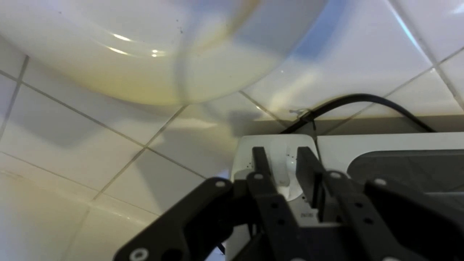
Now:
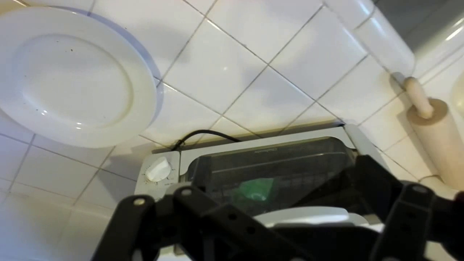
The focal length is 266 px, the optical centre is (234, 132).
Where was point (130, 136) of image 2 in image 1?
[228, 88]
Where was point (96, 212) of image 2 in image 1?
[127, 214]
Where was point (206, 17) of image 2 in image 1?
out of view
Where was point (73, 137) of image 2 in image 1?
[107, 72]
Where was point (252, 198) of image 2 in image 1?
out of view
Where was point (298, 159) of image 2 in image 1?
out of view
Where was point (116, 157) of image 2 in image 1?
[180, 131]
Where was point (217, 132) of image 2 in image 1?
[397, 104]
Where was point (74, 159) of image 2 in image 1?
[102, 124]
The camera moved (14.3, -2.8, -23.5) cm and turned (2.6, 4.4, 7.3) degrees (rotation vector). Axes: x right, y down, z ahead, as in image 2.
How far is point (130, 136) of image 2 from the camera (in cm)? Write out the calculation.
Match in image 1: (228, 88)
Lens distortion: small
Corrected for the turn = (228, 88) rotated by (-2.6, -4.4, -7.3) degrees = (203, 103)
Shift in x = 203 − 130 = 73 px
Pixels from centre = 203 − 234 = -31 px
Depth = (focal length × move right − pixels from centre × move ahead) / shift = (266 × 14.3 − (-31) × (-23.5)) / 73 = (3803.8 − 728.5) / 73 = 3075.3 / 73 = 42.1 cm
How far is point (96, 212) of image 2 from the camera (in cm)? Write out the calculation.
Match in image 1: (127, 214)
Lens distortion: small
Corrected for the turn = (127, 214) rotated by (-2.6, -4.4, -7.3) degrees = (113, 245)
Shift in y = 245 − 212 = 33 px
Pixels from centre = 245 − 132 = 113 px
Depth = (focal length × move down − pixels from centre × move ahead) / shift = (266 × (-2.8) − 113 × (-23.5)) / 33 = (-744.8 − (-2655.5)) / 33 = 1910.7 / 33 = 57.9 cm
